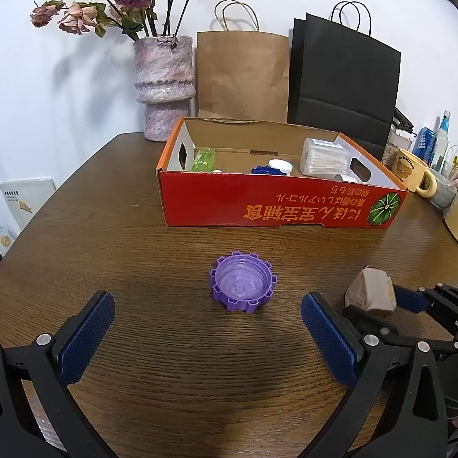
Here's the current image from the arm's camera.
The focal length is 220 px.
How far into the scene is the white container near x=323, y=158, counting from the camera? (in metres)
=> Roughly 0.318m.
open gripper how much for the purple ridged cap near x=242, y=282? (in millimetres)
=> Just about 53mm.
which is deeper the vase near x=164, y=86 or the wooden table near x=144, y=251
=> The farther one is the vase.
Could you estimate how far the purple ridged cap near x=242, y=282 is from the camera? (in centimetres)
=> It's 17.3cm away.
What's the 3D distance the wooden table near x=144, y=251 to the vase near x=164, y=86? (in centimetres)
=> Approximately 33.2cm.
